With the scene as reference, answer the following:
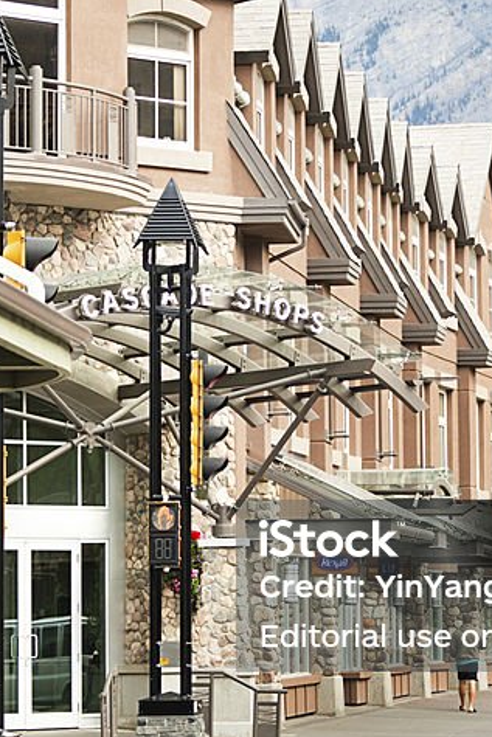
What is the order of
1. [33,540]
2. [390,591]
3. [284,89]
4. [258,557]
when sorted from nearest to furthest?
1. [390,591]
2. [258,557]
3. [33,540]
4. [284,89]

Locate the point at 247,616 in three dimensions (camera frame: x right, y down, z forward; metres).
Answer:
(0.02, 3.37, 29.67)

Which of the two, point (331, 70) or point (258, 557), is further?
point (331, 70)

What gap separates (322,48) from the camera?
50.6 metres

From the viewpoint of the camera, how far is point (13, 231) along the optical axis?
18.5 m

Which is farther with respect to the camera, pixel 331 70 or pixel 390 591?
pixel 331 70

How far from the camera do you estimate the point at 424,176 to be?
60.0 meters

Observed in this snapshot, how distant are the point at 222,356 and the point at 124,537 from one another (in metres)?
5.03

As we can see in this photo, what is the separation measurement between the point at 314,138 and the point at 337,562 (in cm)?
2422

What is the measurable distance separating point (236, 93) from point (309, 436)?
7516mm

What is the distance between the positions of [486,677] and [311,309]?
1895cm

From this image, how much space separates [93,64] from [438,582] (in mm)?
14463

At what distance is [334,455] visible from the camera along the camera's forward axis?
152 ft

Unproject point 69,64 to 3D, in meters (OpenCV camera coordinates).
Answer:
(-2.85, -4.91, 35.26)

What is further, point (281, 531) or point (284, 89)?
point (284, 89)

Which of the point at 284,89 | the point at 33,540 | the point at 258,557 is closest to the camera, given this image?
the point at 258,557

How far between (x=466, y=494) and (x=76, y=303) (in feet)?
105

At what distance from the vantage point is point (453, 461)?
59.5 meters

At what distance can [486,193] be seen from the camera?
67.6m

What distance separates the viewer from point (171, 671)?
108 ft

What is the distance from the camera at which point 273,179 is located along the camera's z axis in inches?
1504

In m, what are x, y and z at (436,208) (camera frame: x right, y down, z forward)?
(5.30, -4.44, 60.33)

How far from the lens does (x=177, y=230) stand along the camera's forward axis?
82.1 ft
